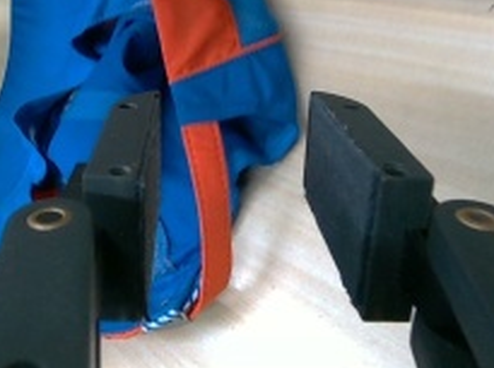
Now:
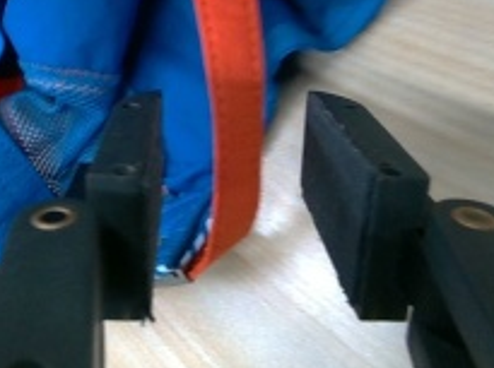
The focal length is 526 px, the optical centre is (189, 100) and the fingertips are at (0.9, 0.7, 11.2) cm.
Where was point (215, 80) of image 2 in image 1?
[198, 188]
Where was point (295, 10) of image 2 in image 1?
[246, 138]
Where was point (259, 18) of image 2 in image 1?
[223, 148]
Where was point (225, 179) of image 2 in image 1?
[209, 247]
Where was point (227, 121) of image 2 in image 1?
[208, 213]
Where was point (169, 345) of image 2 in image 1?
out of view
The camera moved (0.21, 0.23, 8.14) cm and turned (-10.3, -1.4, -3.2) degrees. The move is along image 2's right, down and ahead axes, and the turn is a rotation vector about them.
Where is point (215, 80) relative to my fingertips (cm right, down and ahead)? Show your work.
Same point in image 1: (198, 188)
Lens distortion: small, but the parallax is too slight for a reliable depth
Depth ≈ 12.6 cm
Right of the camera = (x − centre x) × depth / focal length = (215 − 189) × 12.6 / 526 = 0.6 cm
Down from the camera = (y − centre y) × depth / focal length = (80 − 100) × 12.6 / 526 = -0.5 cm
Offset = (right, down, depth) − fingertips = (0.6, -0.5, 12.6) − (0.9, 0.7, 11.2) = (-0.3, -1.2, 1.4) cm
Is that point where the fingertips would close? no
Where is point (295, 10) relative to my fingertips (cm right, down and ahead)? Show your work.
Same point in image 1: (246, 138)
Lens distortion: small
With the camera's turn undone = (246, 138) rotated by (10.3, 1.4, 3.2) degrees = (260, 47)
Shift in y = 47 − 10 = 37 px
Pixels from centre = 47 − 100 = -53 px
Depth = (focal length × move down − pixels from centre × move ahead) / shift = (526 × 0.23 − (-53) × 8.14) / 37 = (120.98 − (-431.42)) / 37 = 552.4 / 37 = 14.9 cm
Right of the camera = (x − centre x) × depth / focal length = (295 − 189) × 14.9 / 526 = 3.0 cm
Down from the camera = (y − centre y) × depth / focal length = (10 − 100) × 14.9 / 526 = -2.5 cm
Offset = (right, down, depth) − fingertips = (3.0, -2.5, 14.9) − (0.9, 0.7, 11.2) = (2.1, -3.2, 3.7) cm
Is that point where the fingertips would close? no
